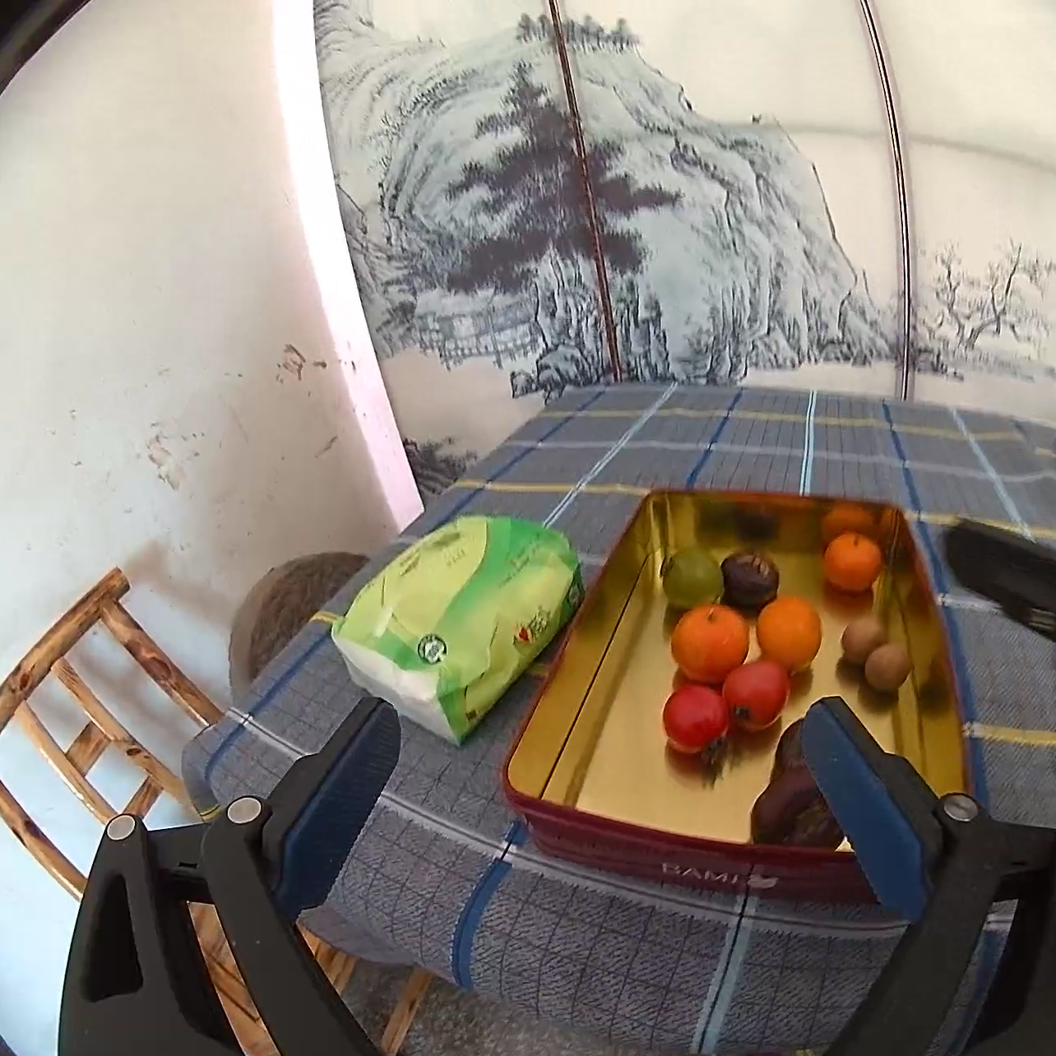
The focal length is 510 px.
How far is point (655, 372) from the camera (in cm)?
81.2
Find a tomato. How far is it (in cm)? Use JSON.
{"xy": [757, 687], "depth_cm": 21.9}
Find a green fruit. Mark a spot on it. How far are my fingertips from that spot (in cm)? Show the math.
Where the fingertips would meet: at (600, 690), depth ~ 13.1 cm
Green fruit: at (693, 580), depth ~ 29.6 cm
Ahead = object depth - fingertip depth = 29.6 - 13.1 = 16.5 cm
Right of the fingertips ~ 5.4 cm
Down from the fingertips ~ -2.2 cm
Straight-line distance = sqrt(ahead**2 + right**2 + down**2) = sqrt(16.5**2 + 5.4**2 + (-2.2)**2) = 17.5 cm
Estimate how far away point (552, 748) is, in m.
0.223
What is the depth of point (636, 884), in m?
0.177
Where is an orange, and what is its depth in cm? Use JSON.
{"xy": [789, 632], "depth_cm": 24.3}
